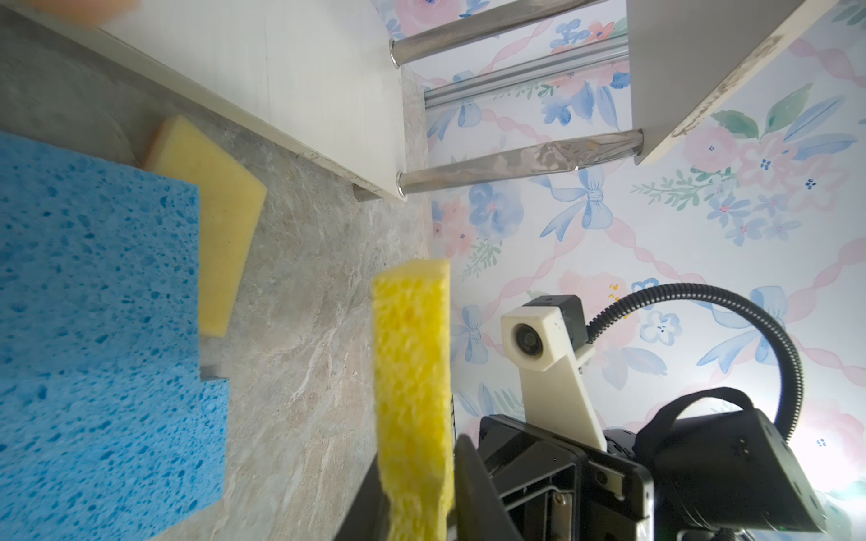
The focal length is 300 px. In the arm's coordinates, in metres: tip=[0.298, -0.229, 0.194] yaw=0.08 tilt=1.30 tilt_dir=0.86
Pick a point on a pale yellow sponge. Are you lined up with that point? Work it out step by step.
Pale yellow sponge: pixel (401, 436)
Going straight down, the gripper lands at: (133, 426)
Offset right in the picture ≈ -0.029 m, after correcting for the viewing angle (in raw pixels, the point is right of the landing spot)
Offset up in the picture ≈ 0.009 m, after correcting for the viewing angle (in raw pixels, the point is below the landing spot)
Picture right, in the arm's axes = (cos(yaw), sin(yaw)) = (cos(0.08), sin(0.08)) = (0.997, 0.080)
Picture up, in the arm's axes = (-sin(yaw), cos(yaw)) = (-0.080, 0.997)
Move = offset right * picture right + offset up * picture up = -0.029 * (0.997, 0.080) + 0.009 * (-0.080, 0.997) = (-0.030, 0.007) m
Goal = tip + move = (0.298, -0.229) + (-0.030, 0.007) = (0.268, -0.222) m
Distance to move = sqrt((-0.030)^2 + 0.007^2) = 0.031 m
Lined up (within 0.02 m)? 0.031 >= 0.02, so no
